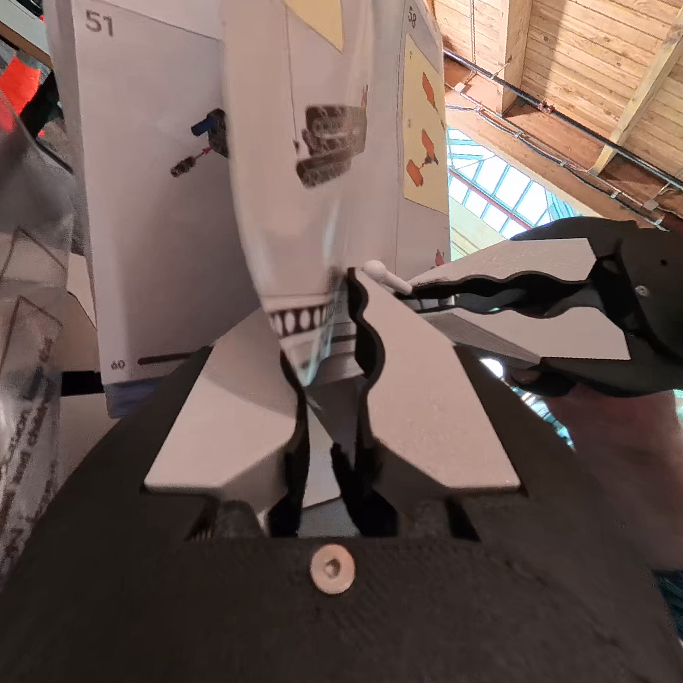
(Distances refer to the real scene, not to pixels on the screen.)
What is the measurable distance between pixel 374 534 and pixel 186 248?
323mm

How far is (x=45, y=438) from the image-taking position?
16.9 centimetres

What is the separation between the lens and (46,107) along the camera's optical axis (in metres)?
1.34

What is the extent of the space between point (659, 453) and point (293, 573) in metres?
0.28

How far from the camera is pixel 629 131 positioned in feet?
10.79

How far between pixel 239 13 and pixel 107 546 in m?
0.10

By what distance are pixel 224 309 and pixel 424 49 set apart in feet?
0.61

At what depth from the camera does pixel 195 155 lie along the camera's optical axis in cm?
11.7

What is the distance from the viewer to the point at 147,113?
0.11 metres

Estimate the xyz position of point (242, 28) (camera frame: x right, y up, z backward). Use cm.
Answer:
(-2.0, 6.4, -6.9)

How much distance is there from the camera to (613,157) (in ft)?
12.44

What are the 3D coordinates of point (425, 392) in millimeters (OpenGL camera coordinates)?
(18, -11, -83)

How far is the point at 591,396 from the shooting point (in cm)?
22.0

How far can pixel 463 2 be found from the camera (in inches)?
136.78

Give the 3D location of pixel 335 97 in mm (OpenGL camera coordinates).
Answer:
(-2, 76, -108)

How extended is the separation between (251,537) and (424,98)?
22.3 cm

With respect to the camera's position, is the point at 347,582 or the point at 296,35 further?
the point at 296,35

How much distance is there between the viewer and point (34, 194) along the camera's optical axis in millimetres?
187

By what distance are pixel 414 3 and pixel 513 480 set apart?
0.750 ft
